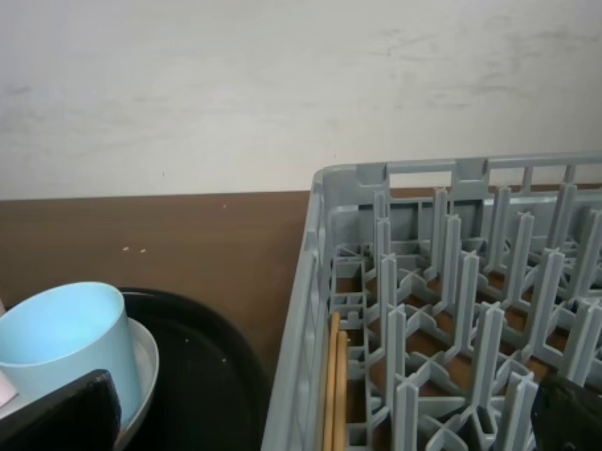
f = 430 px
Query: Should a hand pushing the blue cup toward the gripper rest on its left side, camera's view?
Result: yes
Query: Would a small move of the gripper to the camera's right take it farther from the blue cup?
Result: yes
